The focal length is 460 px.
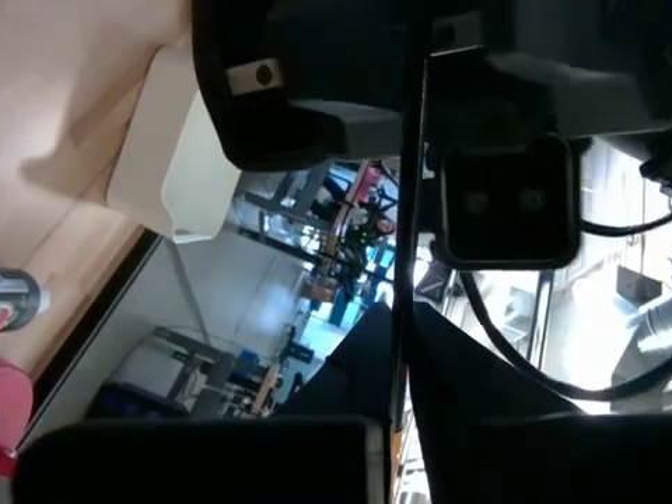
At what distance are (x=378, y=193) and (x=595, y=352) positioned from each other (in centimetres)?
199.1

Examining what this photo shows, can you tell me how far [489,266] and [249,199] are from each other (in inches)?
133.89

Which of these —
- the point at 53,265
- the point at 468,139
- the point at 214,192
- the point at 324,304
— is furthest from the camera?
the point at 324,304

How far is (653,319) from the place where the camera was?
2.346m

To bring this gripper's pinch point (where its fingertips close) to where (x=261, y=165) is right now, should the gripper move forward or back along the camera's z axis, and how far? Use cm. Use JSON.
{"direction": "forward", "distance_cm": 5.2}

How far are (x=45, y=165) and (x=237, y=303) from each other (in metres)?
4.164

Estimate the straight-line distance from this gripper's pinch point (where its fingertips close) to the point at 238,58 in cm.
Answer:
10.9

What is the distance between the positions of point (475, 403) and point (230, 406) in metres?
3.179

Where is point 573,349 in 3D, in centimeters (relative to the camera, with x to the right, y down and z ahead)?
(161.0, 66.0, 297.7)

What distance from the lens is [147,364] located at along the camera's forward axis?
10.010 feet

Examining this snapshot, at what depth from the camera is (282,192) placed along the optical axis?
3597 millimetres

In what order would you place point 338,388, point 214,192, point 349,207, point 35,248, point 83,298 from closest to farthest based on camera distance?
point 338,388 < point 35,248 < point 83,298 < point 214,192 < point 349,207

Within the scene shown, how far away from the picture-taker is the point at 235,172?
0.589 meters

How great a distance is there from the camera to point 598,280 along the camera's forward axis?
3.026 m

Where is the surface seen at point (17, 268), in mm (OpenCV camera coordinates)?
(-267, 14, 398)

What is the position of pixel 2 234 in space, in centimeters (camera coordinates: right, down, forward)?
(-25.9, -1.4, 36.8)

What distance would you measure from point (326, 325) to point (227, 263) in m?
1.046

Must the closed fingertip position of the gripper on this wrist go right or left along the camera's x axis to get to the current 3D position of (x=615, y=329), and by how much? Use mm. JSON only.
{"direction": "right", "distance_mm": 1684}

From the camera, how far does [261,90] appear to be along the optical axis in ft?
0.497

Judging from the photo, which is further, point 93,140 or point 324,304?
point 324,304

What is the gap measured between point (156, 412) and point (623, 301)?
9.140ft

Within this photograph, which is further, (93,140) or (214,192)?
(214,192)

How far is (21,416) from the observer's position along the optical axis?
0.438m

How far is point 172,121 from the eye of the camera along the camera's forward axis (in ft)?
1.499

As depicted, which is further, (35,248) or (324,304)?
(324,304)

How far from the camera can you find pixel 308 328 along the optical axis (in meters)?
4.183

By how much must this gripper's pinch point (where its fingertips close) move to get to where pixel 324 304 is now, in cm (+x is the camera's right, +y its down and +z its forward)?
(-11.8, 45.8, 406.2)
